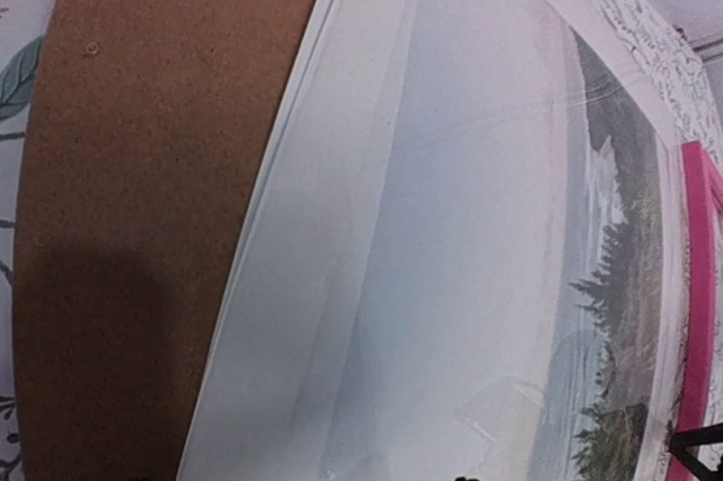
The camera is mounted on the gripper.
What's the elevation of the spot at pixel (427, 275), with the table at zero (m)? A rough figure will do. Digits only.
0.00

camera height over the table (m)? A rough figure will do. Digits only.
0.11

